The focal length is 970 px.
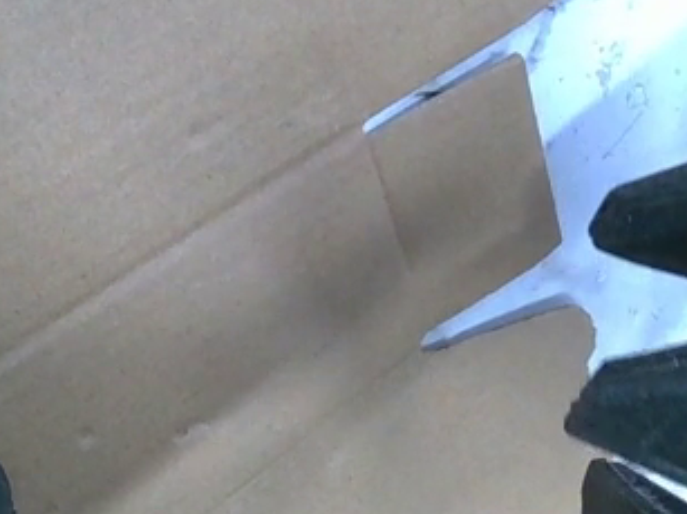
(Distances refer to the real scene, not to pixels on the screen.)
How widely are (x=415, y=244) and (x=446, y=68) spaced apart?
1.36 inches

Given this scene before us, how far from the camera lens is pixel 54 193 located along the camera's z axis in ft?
0.484

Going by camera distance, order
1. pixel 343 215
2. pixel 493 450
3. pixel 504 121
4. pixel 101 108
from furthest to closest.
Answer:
pixel 493 450
pixel 504 121
pixel 343 215
pixel 101 108

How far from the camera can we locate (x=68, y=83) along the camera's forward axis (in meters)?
0.146

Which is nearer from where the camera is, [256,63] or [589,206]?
[256,63]

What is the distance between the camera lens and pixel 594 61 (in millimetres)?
220

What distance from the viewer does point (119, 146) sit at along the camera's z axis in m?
0.153

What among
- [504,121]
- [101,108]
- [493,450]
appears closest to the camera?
[101,108]

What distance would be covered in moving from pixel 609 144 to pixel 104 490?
0.139 m

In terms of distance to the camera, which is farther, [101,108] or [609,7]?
[609,7]

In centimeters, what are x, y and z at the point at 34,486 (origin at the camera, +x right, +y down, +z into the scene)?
(-5.0, 3.7, 15.4)

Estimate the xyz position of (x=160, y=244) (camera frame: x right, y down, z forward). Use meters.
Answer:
(-0.030, -0.002, 0.160)

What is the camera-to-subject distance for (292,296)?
0.179m

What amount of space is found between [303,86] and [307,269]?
0.033 meters

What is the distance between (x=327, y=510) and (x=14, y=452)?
70 millimetres

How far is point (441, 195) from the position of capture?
19.8cm

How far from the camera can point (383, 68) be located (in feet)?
0.599

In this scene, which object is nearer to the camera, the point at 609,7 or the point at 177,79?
the point at 177,79

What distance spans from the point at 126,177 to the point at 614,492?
0.087 metres

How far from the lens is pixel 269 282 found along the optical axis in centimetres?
17.6

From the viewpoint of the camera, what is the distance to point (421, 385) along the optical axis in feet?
0.677

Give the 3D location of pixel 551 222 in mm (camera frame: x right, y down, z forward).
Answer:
(47, -7, 222)

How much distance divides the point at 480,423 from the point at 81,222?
0.359ft
